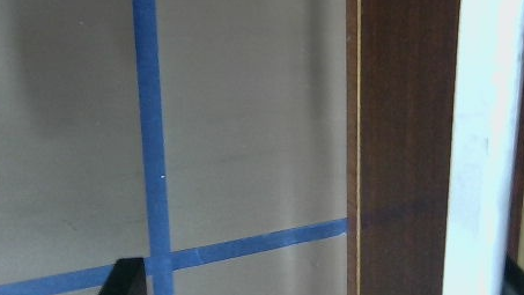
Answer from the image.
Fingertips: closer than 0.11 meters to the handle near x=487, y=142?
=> yes
